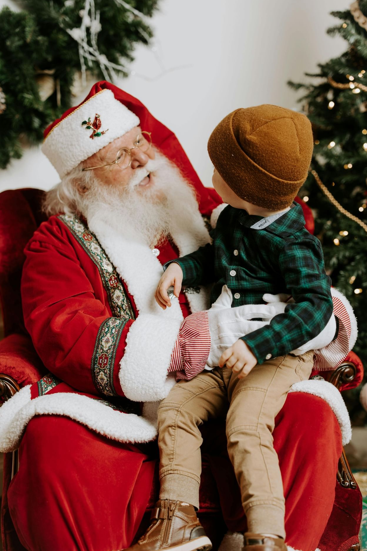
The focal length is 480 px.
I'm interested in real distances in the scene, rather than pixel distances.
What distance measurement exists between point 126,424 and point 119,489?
6.9 inches

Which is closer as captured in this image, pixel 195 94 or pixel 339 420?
pixel 339 420

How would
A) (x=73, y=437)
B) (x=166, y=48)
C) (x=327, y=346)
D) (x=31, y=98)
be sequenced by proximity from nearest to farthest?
1. (x=73, y=437)
2. (x=327, y=346)
3. (x=31, y=98)
4. (x=166, y=48)

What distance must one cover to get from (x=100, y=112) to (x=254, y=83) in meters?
1.50

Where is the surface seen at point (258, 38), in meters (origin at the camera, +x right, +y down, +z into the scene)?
(0.47, -1.47, 3.00)

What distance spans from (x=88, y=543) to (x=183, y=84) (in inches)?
98.5

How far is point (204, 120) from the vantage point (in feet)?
9.73

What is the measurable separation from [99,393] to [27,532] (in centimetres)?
44

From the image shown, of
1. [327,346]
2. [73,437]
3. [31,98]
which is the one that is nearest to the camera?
[73,437]

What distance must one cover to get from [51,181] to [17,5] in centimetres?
85

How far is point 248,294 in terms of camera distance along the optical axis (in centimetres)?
151

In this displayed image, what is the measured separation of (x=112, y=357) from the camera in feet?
4.81

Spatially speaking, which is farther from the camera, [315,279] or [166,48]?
[166,48]

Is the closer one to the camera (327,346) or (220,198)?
(327,346)

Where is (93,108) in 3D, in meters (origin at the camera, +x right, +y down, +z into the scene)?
(-0.36, -0.66, 1.89)

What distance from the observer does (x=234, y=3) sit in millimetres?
2919

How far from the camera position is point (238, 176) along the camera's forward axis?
4.40 feet

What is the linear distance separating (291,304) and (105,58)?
1.77 meters

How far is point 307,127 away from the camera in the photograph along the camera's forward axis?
4.45 feet

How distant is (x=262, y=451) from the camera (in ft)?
4.03

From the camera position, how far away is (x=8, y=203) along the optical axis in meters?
2.07

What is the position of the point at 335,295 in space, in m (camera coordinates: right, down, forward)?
(0.56, 0.07, 1.75)

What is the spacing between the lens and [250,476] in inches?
46.6
